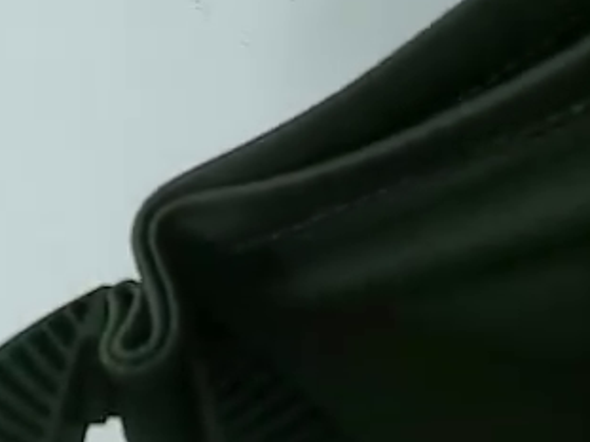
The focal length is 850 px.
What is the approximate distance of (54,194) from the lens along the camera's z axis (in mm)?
310

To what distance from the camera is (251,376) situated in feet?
0.36

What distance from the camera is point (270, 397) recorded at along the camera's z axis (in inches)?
4.18

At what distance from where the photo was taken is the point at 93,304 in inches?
4.86

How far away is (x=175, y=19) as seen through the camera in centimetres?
29.5

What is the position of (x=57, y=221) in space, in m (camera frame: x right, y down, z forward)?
(-0.089, 0.000, 0.314)

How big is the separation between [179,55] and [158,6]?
1.9 cm

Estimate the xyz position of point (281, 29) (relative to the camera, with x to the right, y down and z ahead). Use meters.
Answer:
(-0.004, -0.068, 0.303)

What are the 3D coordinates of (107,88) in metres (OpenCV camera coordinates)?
(-0.067, -0.047, 0.299)

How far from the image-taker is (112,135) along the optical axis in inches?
12.01

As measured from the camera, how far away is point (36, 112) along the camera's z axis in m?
0.30

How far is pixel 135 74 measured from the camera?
11.74 inches

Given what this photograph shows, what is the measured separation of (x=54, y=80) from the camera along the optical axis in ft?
0.97

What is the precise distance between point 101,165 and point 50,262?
0.04 metres
